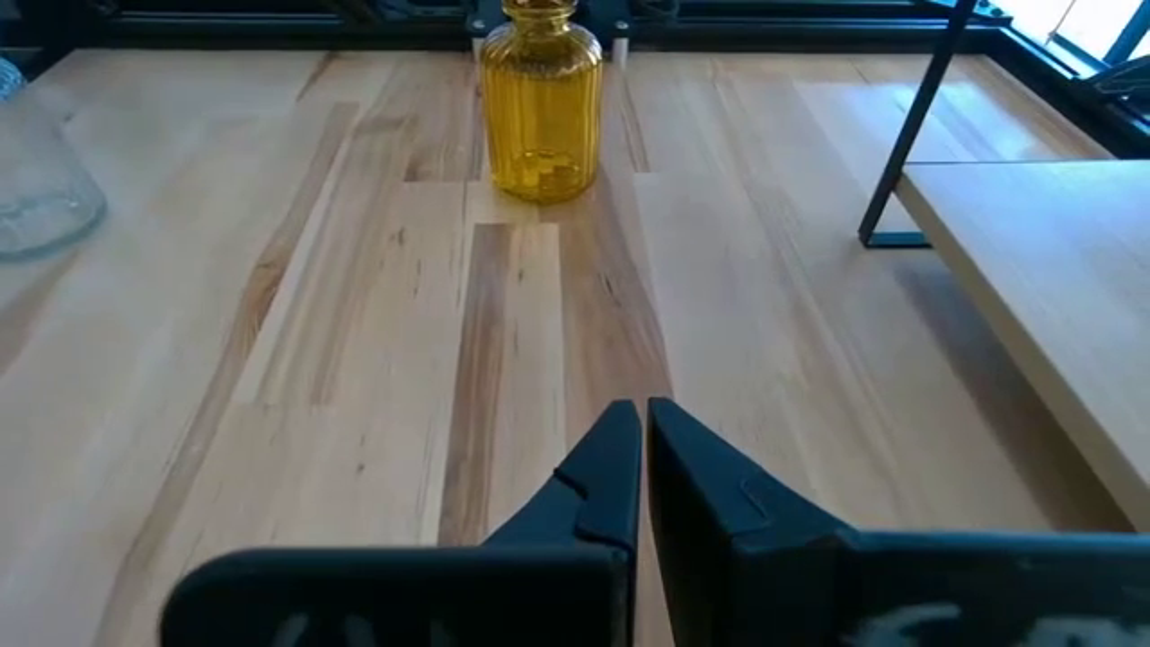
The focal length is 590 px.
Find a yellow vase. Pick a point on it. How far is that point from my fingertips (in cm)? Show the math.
Where the fingertips would meet: pixel (642, 424), depth: about 10.9 cm
Yellow vase: pixel (541, 56), depth: about 27.6 cm
Ahead = object depth - fingertip depth = 27.6 - 10.9 = 16.7 cm
Right of the fingertips: about -3.1 cm
Down from the fingertips: about -14.6 cm
Distance = sqrt(ahead^2 + right^2 + down^2) = sqrt(16.7^2 + (-3.1)^2 + (-14.6)^2) = 22.4 cm
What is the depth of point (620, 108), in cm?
40.1
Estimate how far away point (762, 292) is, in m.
0.28
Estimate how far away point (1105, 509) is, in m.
0.21
